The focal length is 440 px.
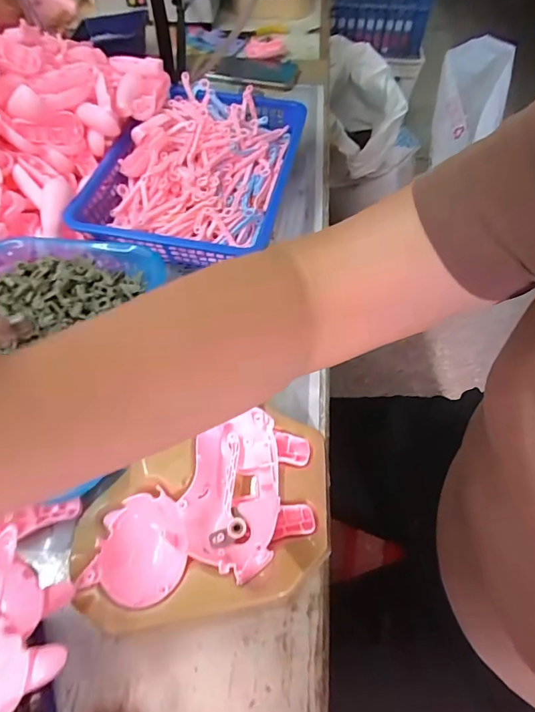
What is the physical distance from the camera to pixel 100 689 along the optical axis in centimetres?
30.0

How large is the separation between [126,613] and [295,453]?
162 millimetres

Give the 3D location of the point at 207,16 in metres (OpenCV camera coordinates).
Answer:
(-0.103, -0.591, 0.788)

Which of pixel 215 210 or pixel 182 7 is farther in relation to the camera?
pixel 182 7

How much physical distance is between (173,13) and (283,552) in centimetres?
90.7

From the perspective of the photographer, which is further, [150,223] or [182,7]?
[182,7]

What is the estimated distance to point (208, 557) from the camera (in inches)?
12.05

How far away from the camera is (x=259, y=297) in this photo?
0.224 meters

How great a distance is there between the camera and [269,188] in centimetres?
53.3

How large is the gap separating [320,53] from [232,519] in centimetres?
78.1

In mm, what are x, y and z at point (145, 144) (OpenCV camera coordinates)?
(-141, -246, 526)

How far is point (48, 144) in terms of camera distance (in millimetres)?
515

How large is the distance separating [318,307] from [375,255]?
4.0 cm

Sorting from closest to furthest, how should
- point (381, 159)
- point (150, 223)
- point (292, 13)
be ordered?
point (150, 223) < point (292, 13) < point (381, 159)

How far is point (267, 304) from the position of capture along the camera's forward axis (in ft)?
0.734

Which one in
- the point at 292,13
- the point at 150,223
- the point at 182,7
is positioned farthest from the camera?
the point at 292,13

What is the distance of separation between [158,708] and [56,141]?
0.557 metres

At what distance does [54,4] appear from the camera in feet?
2.603

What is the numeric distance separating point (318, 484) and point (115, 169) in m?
0.426

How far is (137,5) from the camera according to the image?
79.1 centimetres

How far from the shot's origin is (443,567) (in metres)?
0.379

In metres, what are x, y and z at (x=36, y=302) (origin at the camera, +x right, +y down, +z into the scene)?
(-0.207, -0.047, 0.406)
